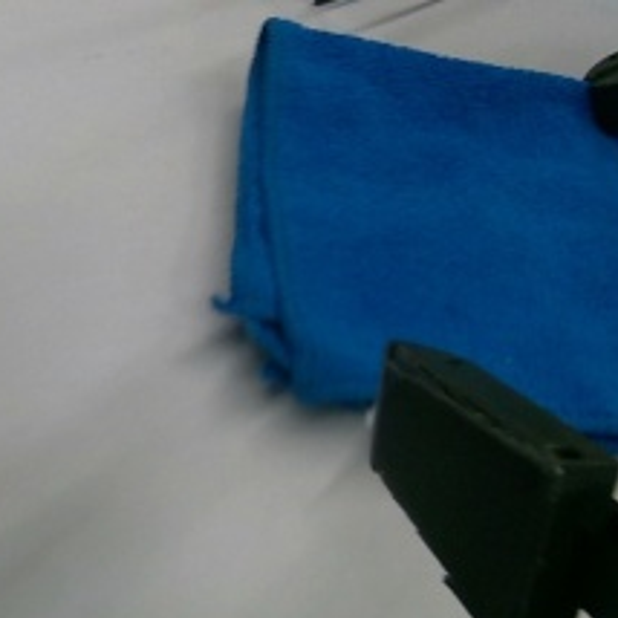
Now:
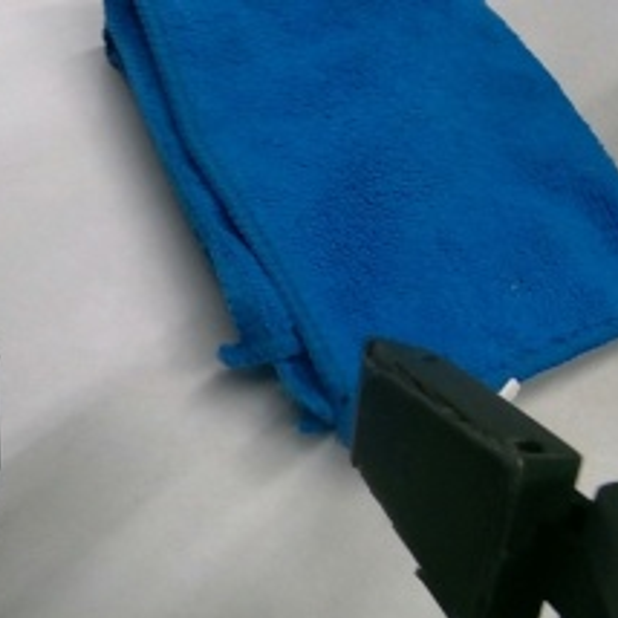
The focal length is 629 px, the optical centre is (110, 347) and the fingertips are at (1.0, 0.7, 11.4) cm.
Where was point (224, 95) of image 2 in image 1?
[313, 147]
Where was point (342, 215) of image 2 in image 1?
[367, 255]
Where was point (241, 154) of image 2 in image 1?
[303, 189]
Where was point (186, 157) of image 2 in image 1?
[257, 180]
